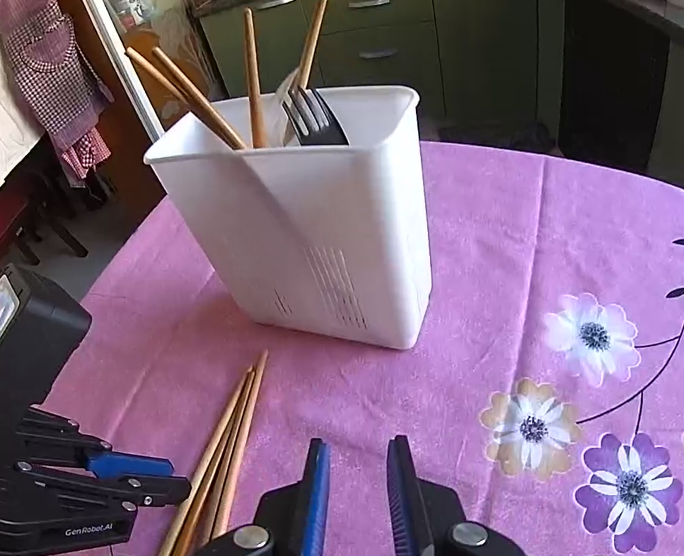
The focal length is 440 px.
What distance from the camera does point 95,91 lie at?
3.600ft

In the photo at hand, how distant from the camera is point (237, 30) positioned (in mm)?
1469

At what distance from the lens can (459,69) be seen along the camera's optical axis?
1571mm

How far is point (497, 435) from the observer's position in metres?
0.23

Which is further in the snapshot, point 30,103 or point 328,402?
point 30,103

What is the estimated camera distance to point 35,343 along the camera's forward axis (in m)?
0.13

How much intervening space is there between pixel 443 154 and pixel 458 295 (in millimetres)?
193

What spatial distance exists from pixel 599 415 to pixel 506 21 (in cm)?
164.7

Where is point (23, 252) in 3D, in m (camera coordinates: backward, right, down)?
(-1.937, -1.744, -0.217)

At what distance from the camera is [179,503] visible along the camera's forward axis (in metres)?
0.24

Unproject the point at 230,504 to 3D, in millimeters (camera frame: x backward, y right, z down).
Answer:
(-233, -69, 135)

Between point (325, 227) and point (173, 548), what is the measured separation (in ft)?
0.70

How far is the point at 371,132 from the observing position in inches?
8.68

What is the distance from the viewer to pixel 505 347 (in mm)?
269

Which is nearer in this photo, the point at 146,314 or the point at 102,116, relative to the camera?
the point at 146,314

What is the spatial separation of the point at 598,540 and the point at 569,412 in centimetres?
8.1

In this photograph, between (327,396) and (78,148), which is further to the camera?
(78,148)

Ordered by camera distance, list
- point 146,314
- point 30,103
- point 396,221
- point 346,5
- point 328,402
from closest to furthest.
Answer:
point 396,221 → point 328,402 → point 146,314 → point 30,103 → point 346,5

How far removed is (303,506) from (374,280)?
159 millimetres

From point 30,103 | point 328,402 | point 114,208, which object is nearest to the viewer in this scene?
point 328,402

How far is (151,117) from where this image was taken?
117.2 cm

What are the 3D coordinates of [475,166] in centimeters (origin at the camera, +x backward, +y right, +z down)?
(-41.0, 13.0, -11.4)

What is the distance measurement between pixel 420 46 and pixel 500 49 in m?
0.31
